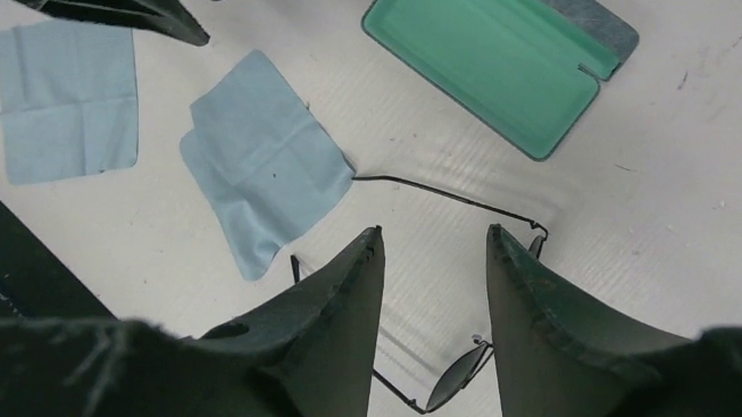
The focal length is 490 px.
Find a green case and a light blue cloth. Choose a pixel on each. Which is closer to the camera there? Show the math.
Green case: at (506, 36), depth: about 33.8 cm
Light blue cloth: at (265, 161), depth: about 37.4 cm
Compare the depths: 33.8 < 37.4
Closer to the camera: green case
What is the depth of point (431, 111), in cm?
35.1
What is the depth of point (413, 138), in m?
0.354
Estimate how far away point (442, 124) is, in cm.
35.0
